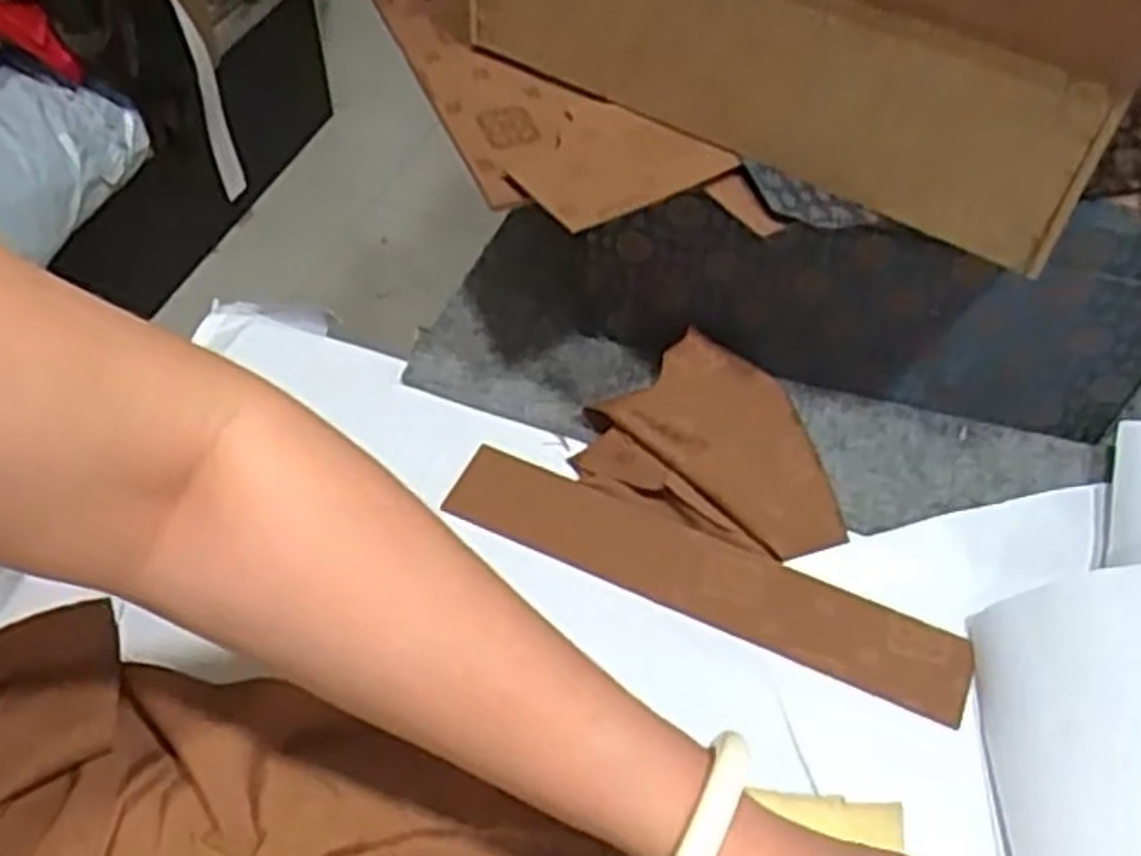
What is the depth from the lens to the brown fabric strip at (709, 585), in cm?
61.5
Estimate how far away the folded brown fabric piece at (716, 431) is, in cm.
65.4
